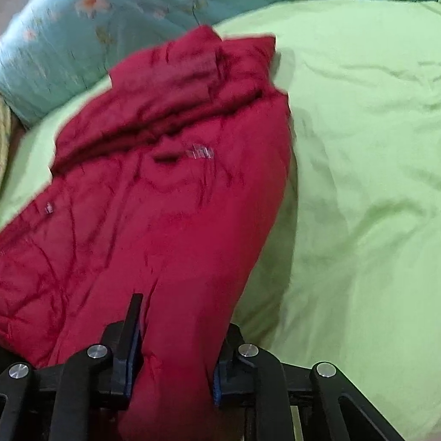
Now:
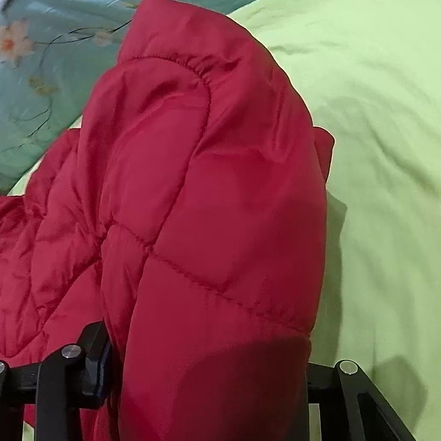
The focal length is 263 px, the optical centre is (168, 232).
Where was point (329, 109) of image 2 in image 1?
[286, 55]
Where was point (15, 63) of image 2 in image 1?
[90, 15]
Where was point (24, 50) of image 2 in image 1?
[100, 7]
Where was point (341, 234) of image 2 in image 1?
[286, 91]
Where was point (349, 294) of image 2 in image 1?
[290, 106]
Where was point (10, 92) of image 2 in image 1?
[78, 35]
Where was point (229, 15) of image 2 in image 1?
[242, 15]
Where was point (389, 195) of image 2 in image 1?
[309, 78]
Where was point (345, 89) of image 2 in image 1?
[295, 48]
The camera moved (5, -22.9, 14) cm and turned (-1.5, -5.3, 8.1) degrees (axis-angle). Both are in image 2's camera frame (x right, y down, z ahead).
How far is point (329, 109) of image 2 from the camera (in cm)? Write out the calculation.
Same point in image 1: (286, 55)
Lens distortion: too large to triangulate
Depth ≈ 16.8 cm
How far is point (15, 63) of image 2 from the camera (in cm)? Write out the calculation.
Same point in image 1: (90, 15)
Lens distortion: too large to triangulate
Depth ≈ 35.0 cm
